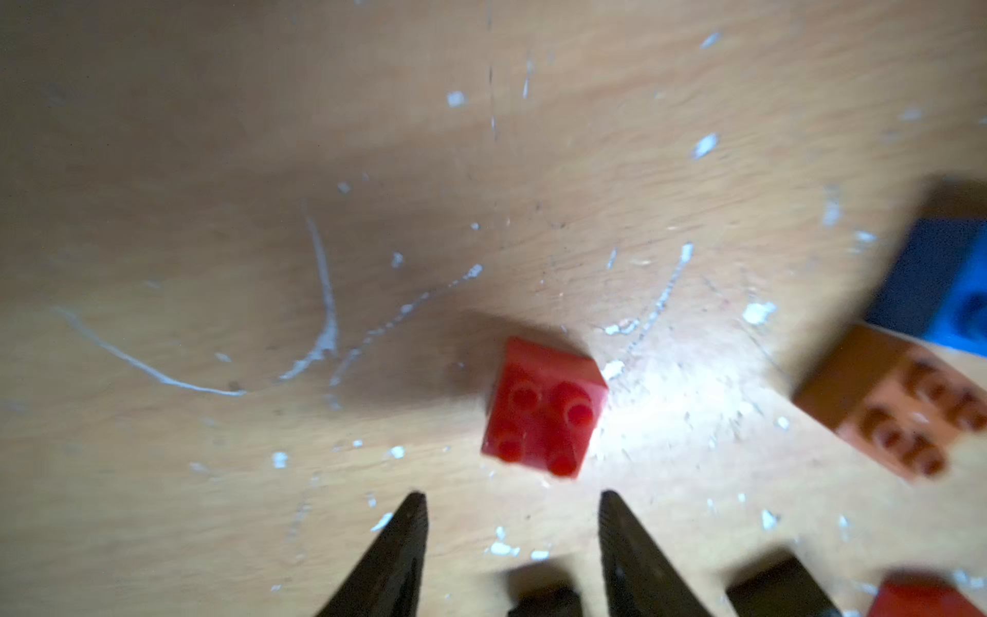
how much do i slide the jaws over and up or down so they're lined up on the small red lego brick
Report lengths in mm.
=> Right by 11 millimeters / up by 17 millimeters
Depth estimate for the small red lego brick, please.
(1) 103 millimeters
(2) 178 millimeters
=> 1
